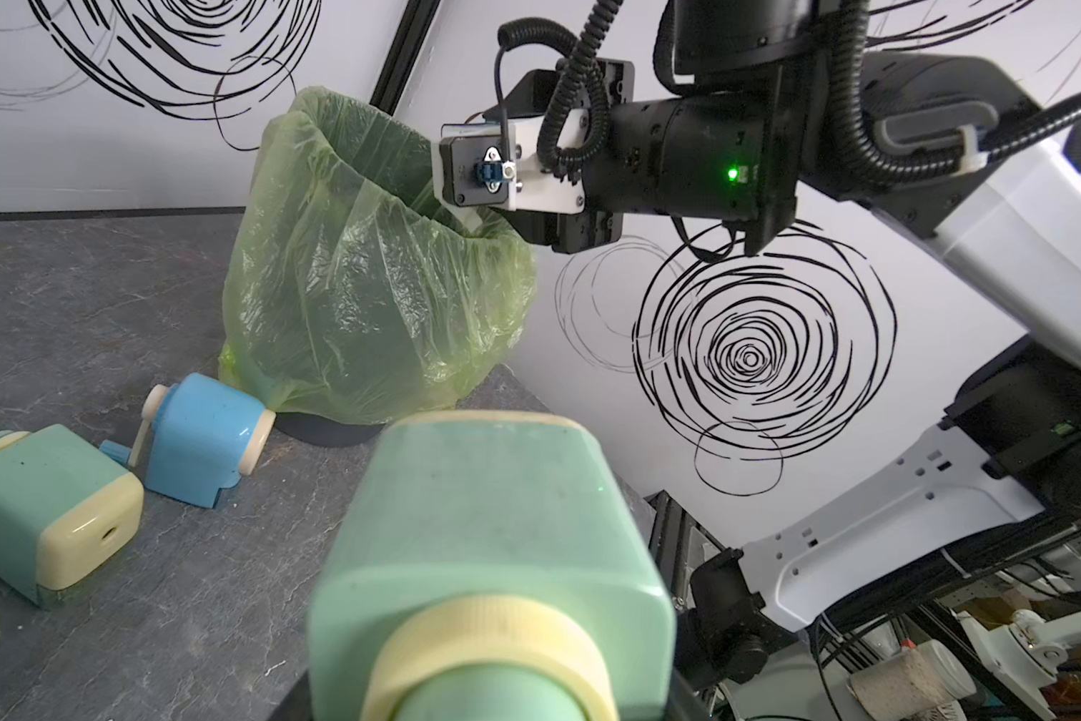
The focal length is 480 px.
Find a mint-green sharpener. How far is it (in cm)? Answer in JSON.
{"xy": [490, 619], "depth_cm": 6.5}
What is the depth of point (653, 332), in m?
0.719
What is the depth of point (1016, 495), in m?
0.339
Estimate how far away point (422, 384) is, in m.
0.360
